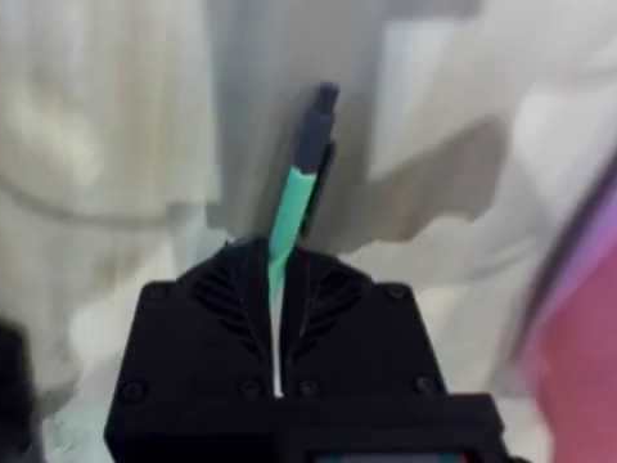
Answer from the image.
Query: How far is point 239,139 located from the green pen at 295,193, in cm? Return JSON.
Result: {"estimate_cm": 3}
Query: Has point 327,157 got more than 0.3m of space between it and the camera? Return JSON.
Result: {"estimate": false}
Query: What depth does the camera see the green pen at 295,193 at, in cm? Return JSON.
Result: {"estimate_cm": 18}
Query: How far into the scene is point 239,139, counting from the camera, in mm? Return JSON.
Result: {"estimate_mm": 176}
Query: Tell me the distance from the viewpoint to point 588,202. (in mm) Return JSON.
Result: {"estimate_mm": 191}
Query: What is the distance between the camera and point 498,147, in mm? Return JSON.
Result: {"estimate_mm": 178}
